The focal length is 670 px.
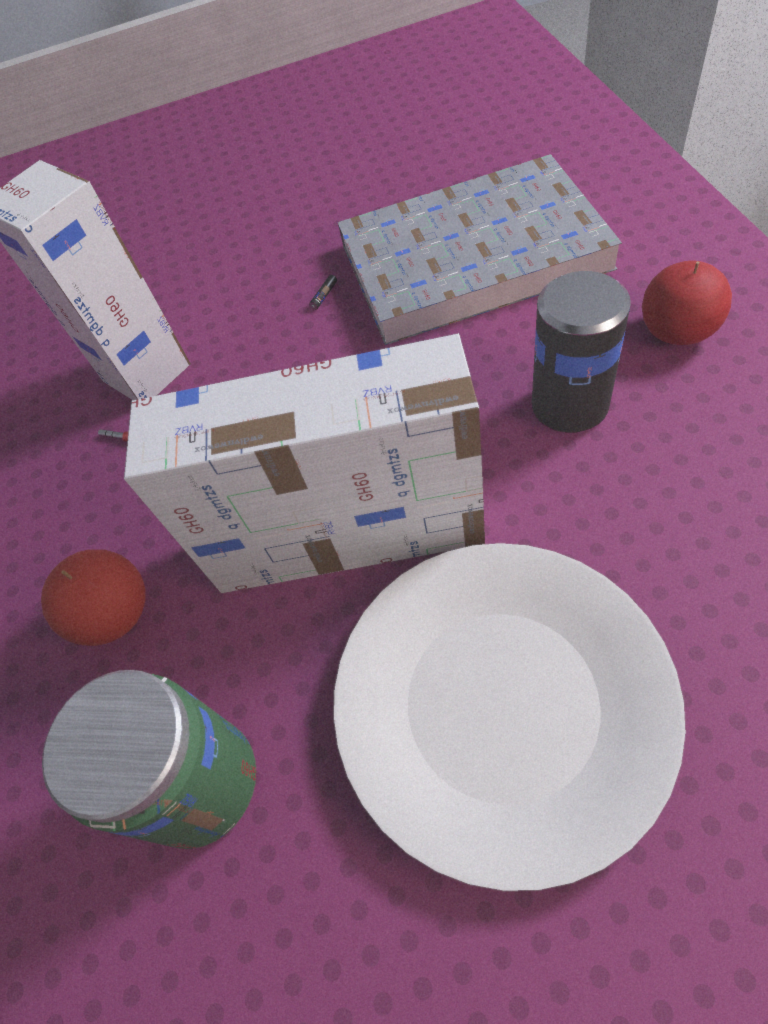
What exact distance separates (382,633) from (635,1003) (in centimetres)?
26.0

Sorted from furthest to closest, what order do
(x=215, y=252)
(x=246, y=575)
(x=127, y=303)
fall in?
(x=215, y=252) > (x=127, y=303) > (x=246, y=575)

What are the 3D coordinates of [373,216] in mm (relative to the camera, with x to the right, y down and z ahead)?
(-11, -319, 725)

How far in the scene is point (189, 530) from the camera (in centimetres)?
46.3

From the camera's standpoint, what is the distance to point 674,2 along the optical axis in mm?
1385

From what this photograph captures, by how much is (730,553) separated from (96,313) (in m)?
0.551

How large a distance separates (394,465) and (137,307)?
331 millimetres

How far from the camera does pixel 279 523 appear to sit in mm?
471

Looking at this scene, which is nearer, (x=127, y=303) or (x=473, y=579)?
(x=473, y=579)

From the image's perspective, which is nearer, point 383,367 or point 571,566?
point 383,367

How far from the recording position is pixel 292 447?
15.83 inches

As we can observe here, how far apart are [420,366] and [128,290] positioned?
0.324 m

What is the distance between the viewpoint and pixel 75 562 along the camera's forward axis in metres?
0.503

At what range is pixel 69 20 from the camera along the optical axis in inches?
105.50

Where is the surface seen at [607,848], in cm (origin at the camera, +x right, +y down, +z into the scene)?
(13.1, 19.8, 39.5)

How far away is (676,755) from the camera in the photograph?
1.357 feet

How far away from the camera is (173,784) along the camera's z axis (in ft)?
1.190
